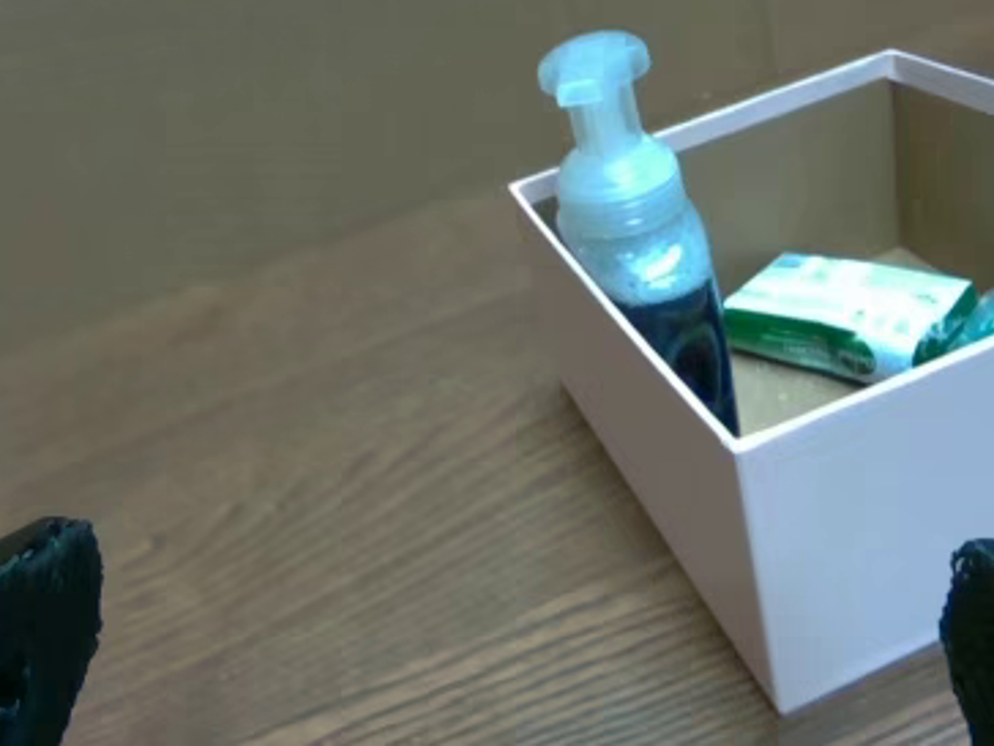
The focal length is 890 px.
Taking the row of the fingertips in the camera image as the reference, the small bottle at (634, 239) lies above it.
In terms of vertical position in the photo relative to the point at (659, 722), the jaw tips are further up.
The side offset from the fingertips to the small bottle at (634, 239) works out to 4 cm to the right.
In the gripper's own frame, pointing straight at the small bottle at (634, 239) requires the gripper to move down.
